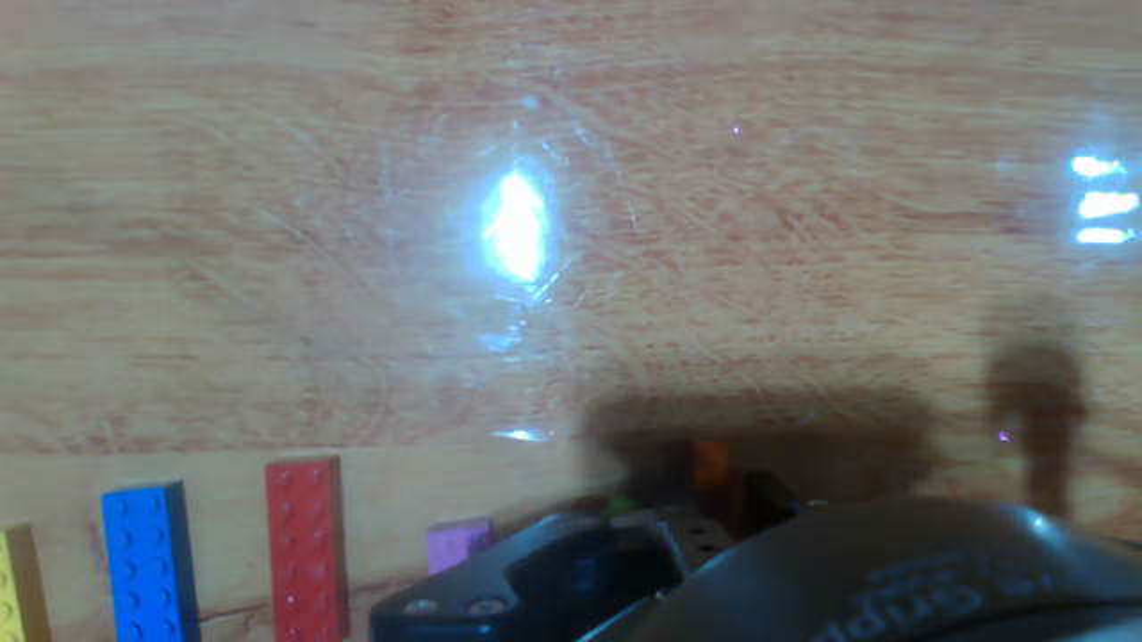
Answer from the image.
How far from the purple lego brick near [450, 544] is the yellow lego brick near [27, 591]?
~11.0cm.
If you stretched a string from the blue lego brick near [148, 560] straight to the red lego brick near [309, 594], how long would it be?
~4.1cm.
